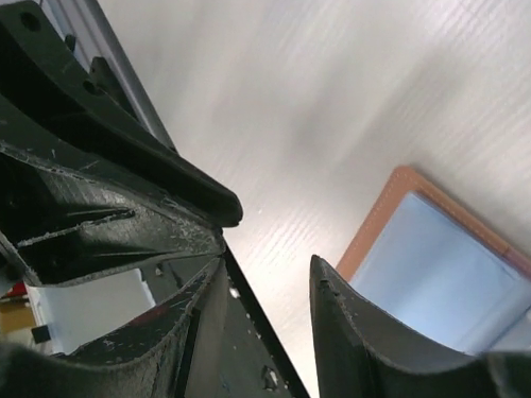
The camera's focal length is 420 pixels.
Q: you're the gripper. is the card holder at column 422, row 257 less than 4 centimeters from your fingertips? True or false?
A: False.
